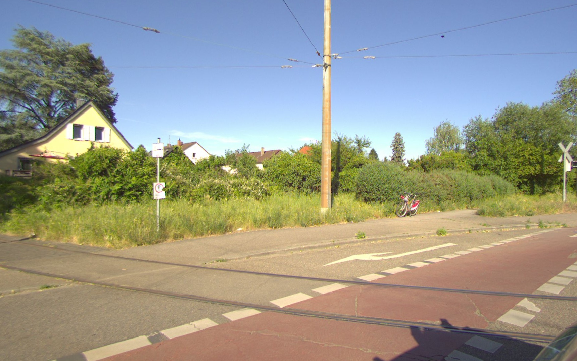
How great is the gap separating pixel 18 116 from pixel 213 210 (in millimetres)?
35295

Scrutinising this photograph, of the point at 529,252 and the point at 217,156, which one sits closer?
the point at 529,252

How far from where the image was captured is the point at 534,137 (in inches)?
1297

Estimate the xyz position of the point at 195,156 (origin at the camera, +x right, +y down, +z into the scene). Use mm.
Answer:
(-21426, -5210, 76621)

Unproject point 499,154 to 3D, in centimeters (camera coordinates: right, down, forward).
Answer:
(2091, -248, 3279)

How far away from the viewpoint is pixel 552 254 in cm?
765

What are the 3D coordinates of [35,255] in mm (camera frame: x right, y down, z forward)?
(-5525, 1572, 7288)

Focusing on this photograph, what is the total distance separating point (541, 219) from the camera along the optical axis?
52.0 ft

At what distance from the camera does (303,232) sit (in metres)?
9.97

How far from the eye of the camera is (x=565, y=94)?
4524cm

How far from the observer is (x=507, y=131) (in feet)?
121

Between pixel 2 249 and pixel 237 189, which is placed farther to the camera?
pixel 237 189

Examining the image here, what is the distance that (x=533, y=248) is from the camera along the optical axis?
8.54m

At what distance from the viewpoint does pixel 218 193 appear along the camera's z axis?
14.5 meters

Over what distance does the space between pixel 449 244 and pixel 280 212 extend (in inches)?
216

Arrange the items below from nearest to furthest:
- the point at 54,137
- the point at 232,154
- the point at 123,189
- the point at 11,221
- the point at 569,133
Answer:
the point at 11,221 < the point at 123,189 < the point at 232,154 < the point at 54,137 < the point at 569,133

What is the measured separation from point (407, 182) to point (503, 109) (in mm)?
27425

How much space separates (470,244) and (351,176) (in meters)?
12.0

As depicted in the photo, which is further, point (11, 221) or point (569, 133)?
point (569, 133)

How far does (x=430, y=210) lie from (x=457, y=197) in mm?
4421

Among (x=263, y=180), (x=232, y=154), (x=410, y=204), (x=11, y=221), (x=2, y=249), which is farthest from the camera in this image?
(x=232, y=154)

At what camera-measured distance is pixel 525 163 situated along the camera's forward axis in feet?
108

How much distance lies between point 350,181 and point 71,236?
50.9 ft
